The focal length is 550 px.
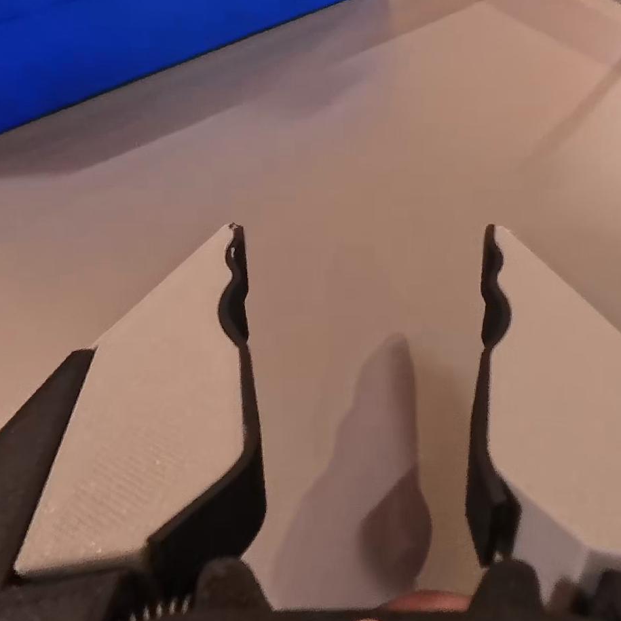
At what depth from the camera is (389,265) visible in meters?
0.219

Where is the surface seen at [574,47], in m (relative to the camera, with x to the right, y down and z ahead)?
(0.144, -0.144, 0.276)

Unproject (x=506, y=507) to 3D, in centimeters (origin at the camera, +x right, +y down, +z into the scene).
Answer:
(2.5, 2.5, 6.8)

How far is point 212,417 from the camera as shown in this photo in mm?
81

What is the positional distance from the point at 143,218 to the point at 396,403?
13.9 centimetres

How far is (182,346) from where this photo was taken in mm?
95

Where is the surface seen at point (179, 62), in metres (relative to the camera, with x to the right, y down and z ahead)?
(-0.070, -0.137, 0.302)

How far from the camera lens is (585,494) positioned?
2.62 inches

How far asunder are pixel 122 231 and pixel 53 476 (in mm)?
186

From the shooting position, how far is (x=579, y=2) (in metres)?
0.296

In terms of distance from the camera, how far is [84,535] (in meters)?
0.068

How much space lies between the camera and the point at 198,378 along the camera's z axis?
8.8 cm

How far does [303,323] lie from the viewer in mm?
211

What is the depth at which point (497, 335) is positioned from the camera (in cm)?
10.3
